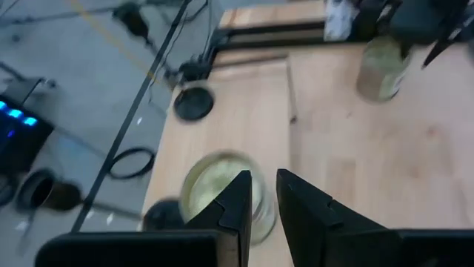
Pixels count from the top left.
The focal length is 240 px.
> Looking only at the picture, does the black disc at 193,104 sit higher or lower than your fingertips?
higher
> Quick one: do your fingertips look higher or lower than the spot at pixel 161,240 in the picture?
higher
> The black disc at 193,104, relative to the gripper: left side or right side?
left
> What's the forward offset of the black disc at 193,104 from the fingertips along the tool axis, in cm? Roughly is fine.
27
